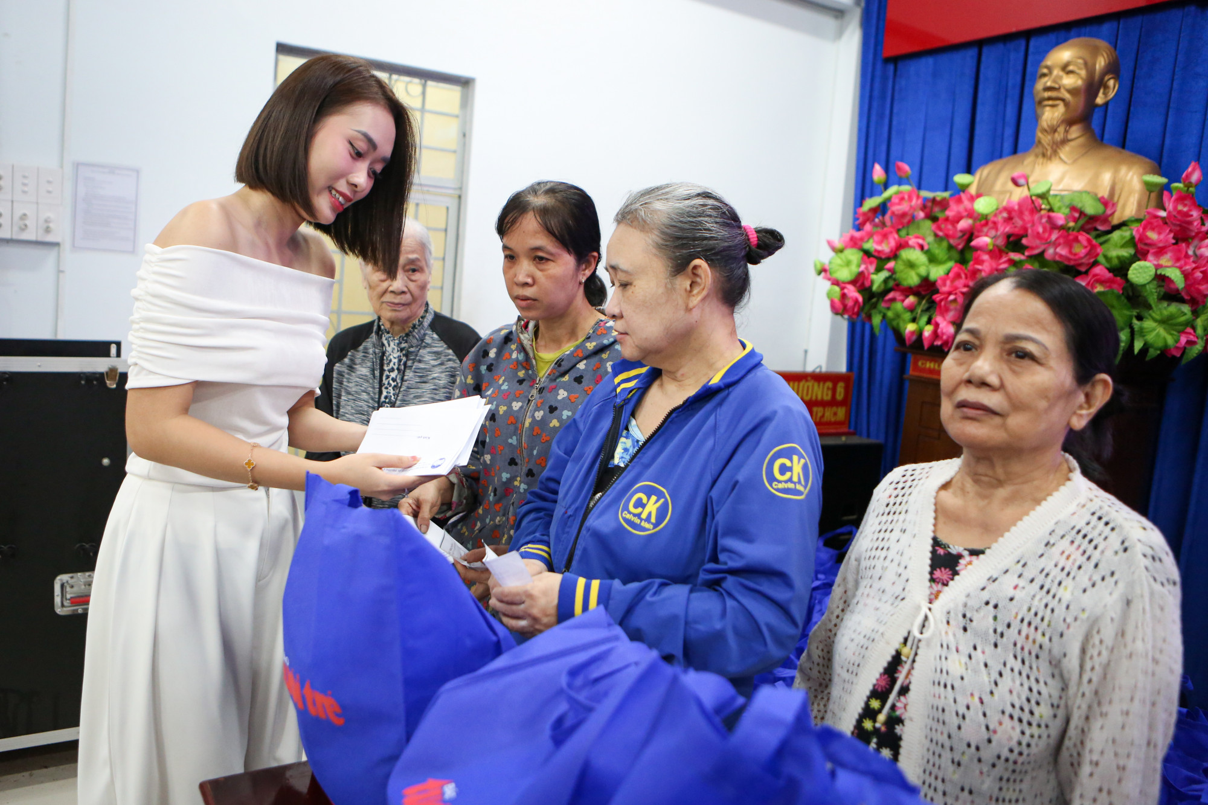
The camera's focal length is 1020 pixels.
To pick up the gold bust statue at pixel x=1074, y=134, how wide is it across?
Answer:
approximately 0.45 m
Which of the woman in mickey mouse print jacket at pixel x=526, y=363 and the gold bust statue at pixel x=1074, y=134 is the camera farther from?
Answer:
the gold bust statue
